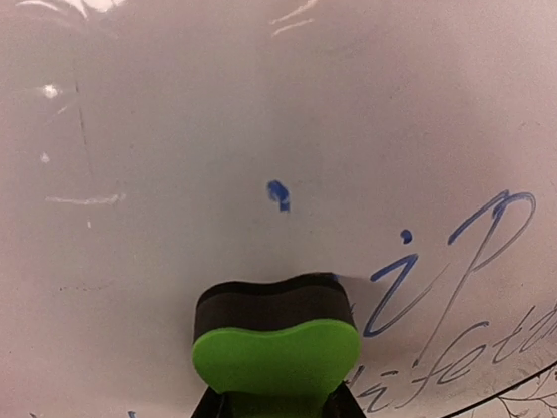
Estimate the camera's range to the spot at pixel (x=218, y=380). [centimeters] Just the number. 7.3
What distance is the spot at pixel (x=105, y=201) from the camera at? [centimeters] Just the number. 6.5
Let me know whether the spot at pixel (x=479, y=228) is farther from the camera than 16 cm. nope
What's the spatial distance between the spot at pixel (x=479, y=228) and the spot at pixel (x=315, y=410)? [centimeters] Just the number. 6.8
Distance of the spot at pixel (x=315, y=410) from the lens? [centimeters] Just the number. 7.9
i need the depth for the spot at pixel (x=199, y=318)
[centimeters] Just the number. 7.8
